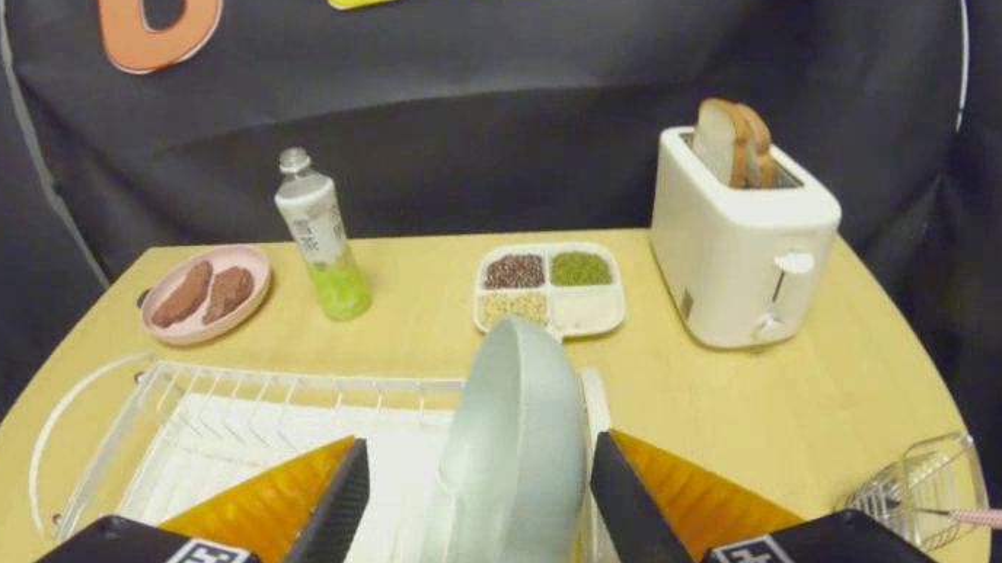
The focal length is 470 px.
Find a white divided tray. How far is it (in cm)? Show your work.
Pixel: (549, 287)
Endpoints: (474, 290), (625, 290)
Span in the image = 625 - 474 = 151 px
True span ~ 17.8 cm
Depth = focal length * true span / span in the image = 470 * 17.8 / 151 = 55.4 cm
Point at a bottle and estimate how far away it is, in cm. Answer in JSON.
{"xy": [322, 236], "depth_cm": 46.7}
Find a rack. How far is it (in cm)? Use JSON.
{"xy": [223, 424], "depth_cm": 37.9}
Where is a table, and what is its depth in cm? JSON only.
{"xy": [778, 410], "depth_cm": 36.1}
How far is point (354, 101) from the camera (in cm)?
61.1
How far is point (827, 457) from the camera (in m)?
0.298
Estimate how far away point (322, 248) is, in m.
0.476
